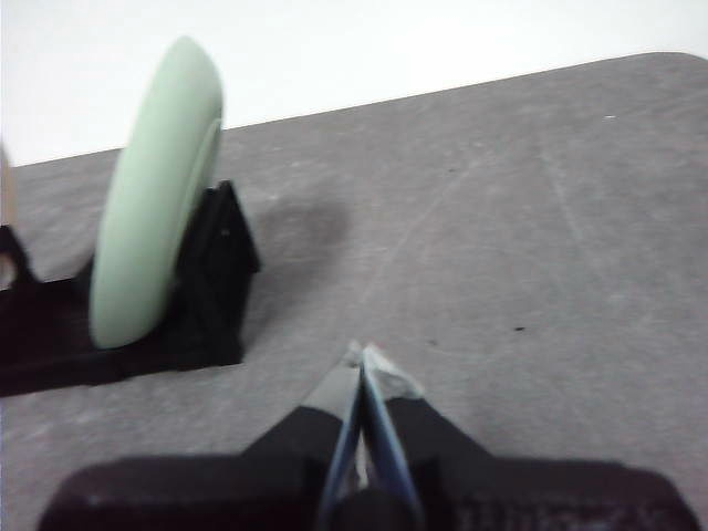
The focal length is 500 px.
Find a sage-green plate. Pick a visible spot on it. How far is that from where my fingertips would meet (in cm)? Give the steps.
Where the fingertips would meet: at (362, 360), depth ~ 13.4 cm
Sage-green plate: at (166, 163), depth ~ 23.5 cm
Ahead = object depth - fingertip depth = 23.5 - 13.4 = 10.1 cm
Right of the fingertips ~ -9.2 cm
Down from the fingertips ~ -7.3 cm
Straight-line distance = sqrt(ahead**2 + right**2 + down**2) = sqrt(10.1**2 + (-9.2)**2 + (-7.3)**2) = 15.5 cm
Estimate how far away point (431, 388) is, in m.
0.274
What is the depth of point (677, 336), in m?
0.274
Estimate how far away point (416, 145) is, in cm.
57.1
